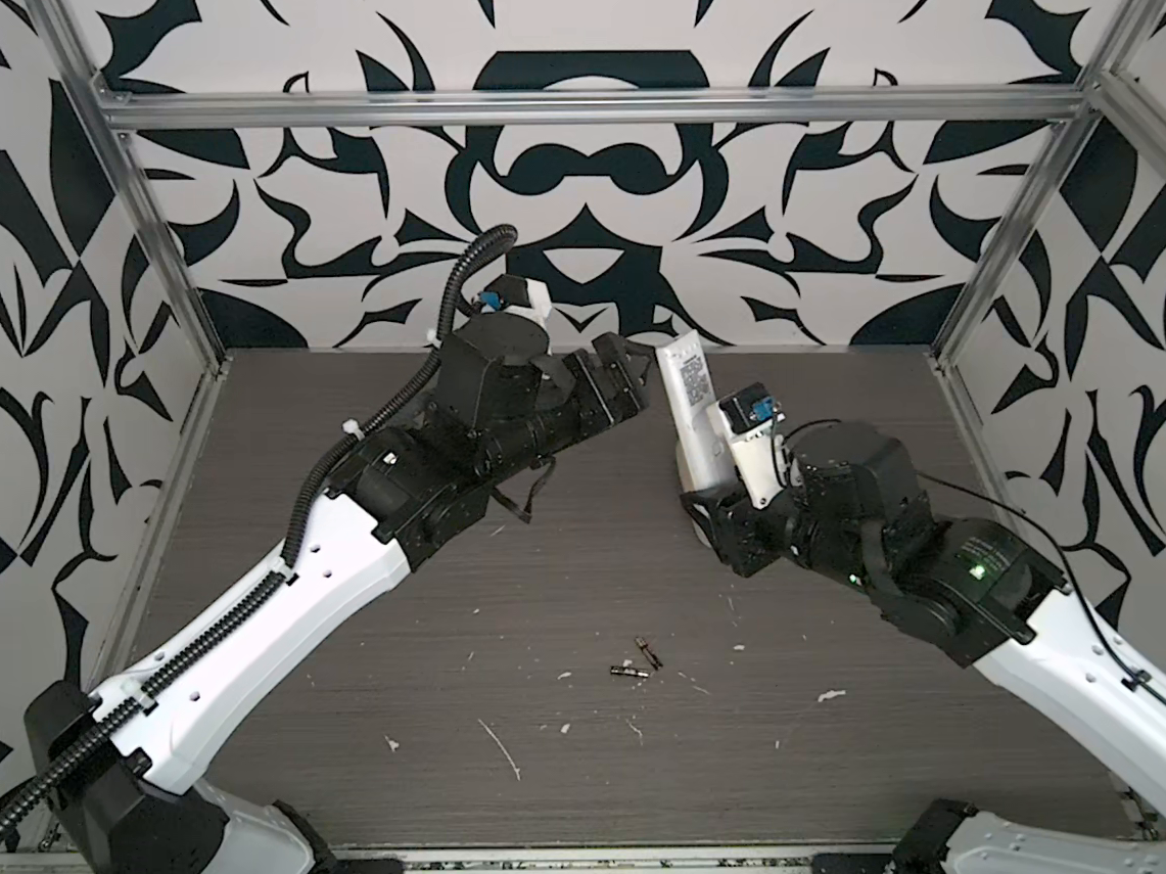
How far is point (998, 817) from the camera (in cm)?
64.4
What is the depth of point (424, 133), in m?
1.002
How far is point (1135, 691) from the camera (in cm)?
43.3
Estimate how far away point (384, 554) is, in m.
0.463
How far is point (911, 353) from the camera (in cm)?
125.4
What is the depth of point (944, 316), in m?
1.229
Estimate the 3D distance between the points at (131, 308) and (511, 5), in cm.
64.3
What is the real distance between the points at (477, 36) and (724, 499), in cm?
62.6
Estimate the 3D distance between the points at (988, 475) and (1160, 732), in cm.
78.0
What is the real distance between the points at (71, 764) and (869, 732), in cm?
78.0
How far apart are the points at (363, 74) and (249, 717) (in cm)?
77.0
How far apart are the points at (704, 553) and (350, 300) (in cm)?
65.5
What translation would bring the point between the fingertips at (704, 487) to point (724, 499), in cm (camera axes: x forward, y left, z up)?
-9.1, 0.3, -0.3
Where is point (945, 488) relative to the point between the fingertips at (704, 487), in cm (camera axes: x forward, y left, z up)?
-11.8, -16.2, 0.8
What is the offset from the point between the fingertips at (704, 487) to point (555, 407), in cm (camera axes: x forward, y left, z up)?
-12.9, 13.9, 7.0
